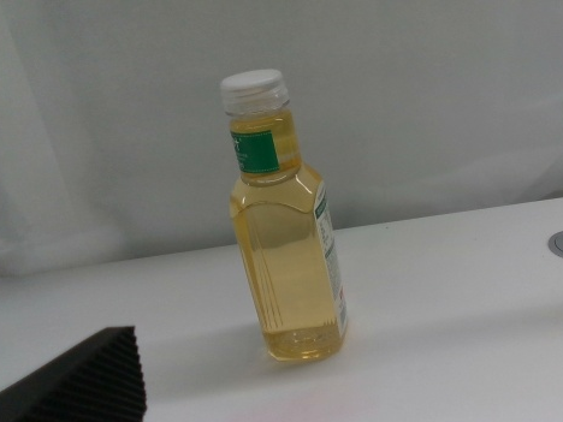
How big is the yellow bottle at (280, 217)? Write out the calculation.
True size ≈ 20.5 cm
Endpoints: (254, 71), (306, 361)
Size in pixels = √((306 - 254)² + (361 - 71)²) = 295 px
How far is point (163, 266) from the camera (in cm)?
56.7
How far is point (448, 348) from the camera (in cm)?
38.9
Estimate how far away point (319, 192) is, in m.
0.349
